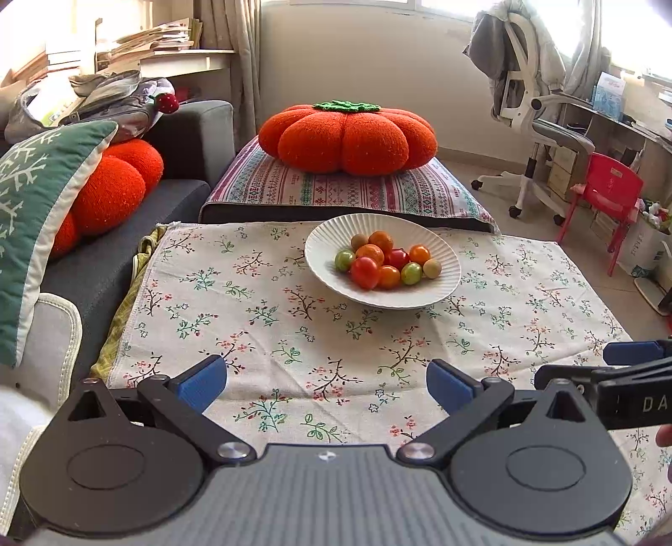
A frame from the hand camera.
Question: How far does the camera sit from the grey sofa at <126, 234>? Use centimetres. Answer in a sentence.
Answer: Along the camera's viewing axis, the grey sofa at <126, 234> is 44.0 cm out.

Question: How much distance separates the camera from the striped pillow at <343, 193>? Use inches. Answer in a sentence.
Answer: From where the picture was taken, the striped pillow at <343, 193> is about 21.3 in away.

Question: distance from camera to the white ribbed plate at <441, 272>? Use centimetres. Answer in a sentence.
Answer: The depth of the white ribbed plate at <441, 272> is 41.2 cm.

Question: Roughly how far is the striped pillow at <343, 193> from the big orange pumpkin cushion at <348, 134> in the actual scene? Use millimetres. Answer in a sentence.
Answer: The estimated distance from the big orange pumpkin cushion at <348, 134> to the striped pillow at <343, 193> is 108 mm.

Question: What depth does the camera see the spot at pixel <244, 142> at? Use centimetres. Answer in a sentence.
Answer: Relative to the camera, the spot at pixel <244, 142> sits at a depth of 185.5 cm.

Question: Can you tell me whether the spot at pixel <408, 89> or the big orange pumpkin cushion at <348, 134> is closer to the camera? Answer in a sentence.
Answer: The nearer to the camera, of the spot at pixel <408, 89> and the big orange pumpkin cushion at <348, 134>, is the big orange pumpkin cushion at <348, 134>.

